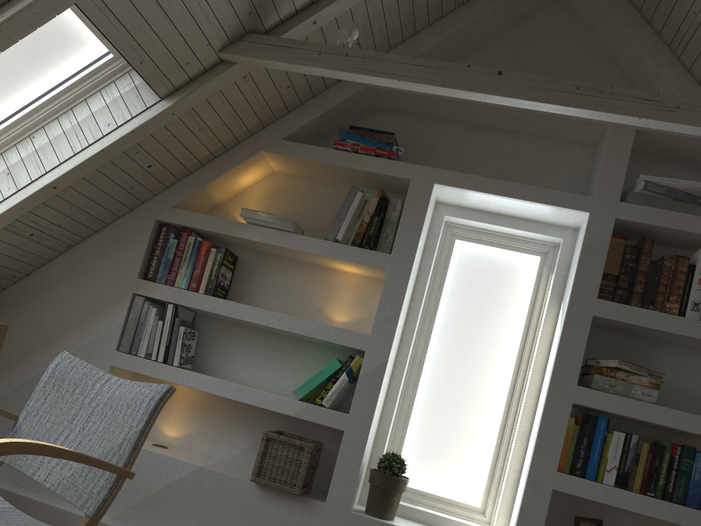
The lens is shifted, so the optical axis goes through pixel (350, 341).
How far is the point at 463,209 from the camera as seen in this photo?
257 cm

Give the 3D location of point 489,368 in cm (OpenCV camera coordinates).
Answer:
(60, 12, 262)

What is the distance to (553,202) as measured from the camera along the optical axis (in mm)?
2305

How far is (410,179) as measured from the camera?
2423mm

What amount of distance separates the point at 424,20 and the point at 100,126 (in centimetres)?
133

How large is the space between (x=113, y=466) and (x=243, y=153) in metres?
1.64

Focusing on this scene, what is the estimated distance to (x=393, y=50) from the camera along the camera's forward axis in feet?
8.21

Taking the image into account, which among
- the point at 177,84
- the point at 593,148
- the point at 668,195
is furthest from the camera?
the point at 593,148

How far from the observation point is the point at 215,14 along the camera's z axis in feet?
6.19

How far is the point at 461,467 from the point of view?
2585mm

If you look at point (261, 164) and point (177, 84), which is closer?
point (177, 84)

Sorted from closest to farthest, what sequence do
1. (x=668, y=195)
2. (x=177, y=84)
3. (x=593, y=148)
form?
(x=177, y=84) < (x=668, y=195) < (x=593, y=148)

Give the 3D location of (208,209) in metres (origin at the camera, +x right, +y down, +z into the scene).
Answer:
(-0.65, -0.60, 2.76)

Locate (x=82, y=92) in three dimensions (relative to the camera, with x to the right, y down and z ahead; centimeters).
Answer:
(-95, -88, 214)

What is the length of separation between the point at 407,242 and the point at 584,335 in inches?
29.8

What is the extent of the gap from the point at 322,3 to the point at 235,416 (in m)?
1.63

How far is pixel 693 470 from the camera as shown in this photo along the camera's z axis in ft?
7.01

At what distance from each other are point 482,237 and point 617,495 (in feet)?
3.87

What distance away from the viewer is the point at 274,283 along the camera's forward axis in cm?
267

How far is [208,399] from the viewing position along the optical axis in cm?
265

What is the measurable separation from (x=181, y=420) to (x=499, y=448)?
4.52ft

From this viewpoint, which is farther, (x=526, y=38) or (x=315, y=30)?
(x=526, y=38)

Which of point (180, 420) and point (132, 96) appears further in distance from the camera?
point (180, 420)
